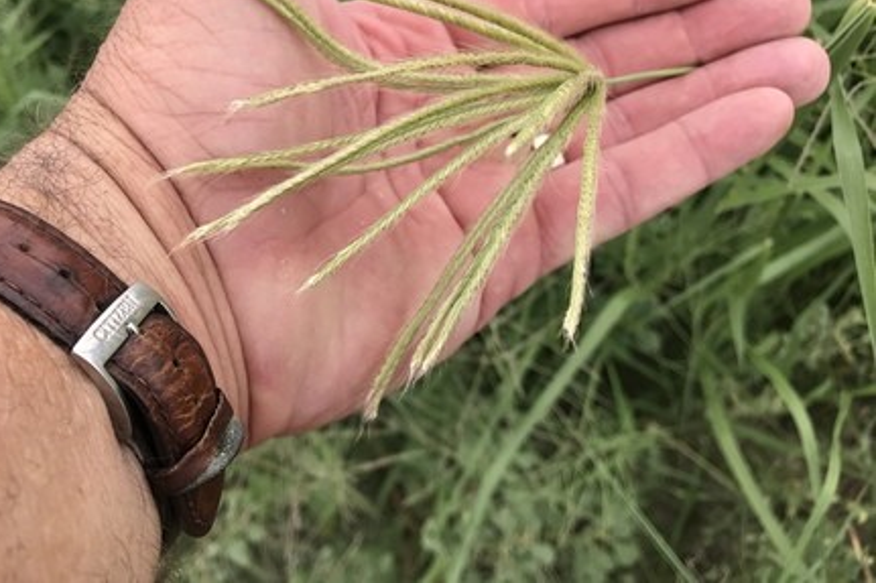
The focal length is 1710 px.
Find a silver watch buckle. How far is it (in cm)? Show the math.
Position in the image: (110, 344)
Edge pixels: (118, 439), (129, 287)
Size in pixels = √((129 − 118)² + (439 − 287)²) = 152 px
True size ≈ 3.1 cm
Depth = focal length × true size ÷ size in pixels = 1710 × 3.1 ÷ 152 = 34.9 cm
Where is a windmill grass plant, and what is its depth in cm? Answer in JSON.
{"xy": [444, 124], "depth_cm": 32.9}
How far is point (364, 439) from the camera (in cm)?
47.0
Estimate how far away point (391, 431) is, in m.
0.46
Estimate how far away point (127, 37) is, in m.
0.40
